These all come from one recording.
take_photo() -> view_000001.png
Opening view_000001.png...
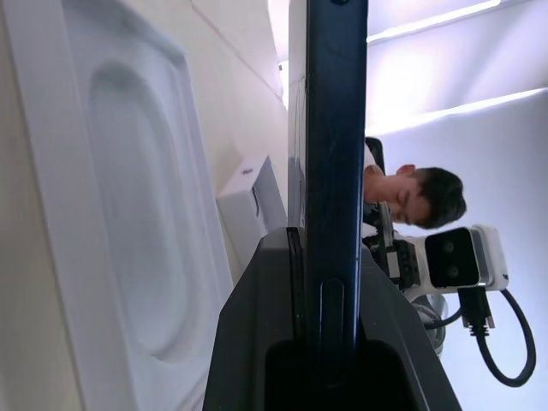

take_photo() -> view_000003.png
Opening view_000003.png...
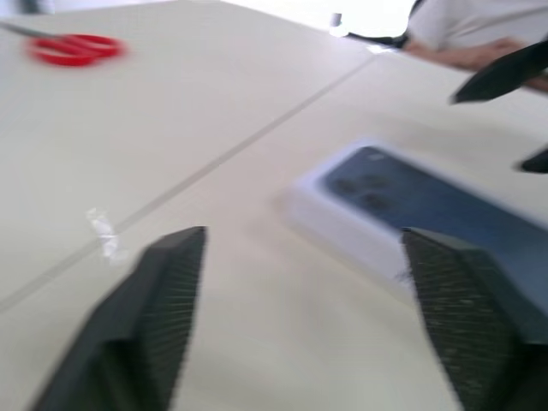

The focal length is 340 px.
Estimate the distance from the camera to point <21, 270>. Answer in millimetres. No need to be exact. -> 152 mm.
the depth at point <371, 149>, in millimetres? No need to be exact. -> 231 mm from the camera.
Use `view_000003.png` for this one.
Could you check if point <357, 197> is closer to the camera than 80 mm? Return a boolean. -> False
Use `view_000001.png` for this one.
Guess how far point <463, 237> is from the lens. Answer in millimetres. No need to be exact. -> 242 mm.
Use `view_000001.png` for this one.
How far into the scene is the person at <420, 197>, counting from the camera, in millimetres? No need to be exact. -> Somewhere near 937 mm.
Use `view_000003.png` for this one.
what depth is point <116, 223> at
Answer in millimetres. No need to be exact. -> It's about 182 mm away.
